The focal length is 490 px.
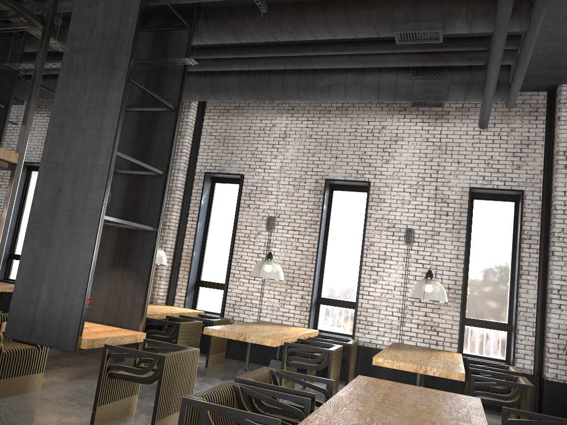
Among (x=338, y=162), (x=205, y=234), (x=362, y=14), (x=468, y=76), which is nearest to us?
(x=362, y=14)

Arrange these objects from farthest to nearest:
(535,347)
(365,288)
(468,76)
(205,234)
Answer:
(205,234) > (365,288) > (535,347) > (468,76)

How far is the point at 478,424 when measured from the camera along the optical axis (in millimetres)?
3119

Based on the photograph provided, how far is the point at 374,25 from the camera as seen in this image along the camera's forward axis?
530 cm

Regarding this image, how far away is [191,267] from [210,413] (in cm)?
626

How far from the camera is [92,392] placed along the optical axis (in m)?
5.46

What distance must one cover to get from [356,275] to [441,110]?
3.18 meters

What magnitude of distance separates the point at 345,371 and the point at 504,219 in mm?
3576

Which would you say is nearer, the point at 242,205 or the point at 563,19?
the point at 563,19

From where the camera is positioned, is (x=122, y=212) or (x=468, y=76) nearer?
(x=122, y=212)

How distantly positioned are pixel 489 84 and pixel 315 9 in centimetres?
249

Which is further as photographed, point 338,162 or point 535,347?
point 338,162

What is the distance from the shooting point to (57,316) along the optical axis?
4.45 m

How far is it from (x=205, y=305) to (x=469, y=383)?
506 centimetres

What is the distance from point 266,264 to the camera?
713 cm

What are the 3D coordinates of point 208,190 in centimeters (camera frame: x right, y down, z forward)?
(-147, -24, 965)

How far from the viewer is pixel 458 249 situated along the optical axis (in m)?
7.86

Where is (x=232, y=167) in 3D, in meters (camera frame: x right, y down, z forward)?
(-0.97, -0.66, 9.43)

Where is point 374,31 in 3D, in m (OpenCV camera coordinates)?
(1.00, -1.87, 5.39)

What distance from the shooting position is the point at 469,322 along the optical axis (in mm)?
7804

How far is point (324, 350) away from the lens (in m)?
6.08

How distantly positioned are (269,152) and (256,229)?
4.82ft

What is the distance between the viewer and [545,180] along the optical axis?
300 inches
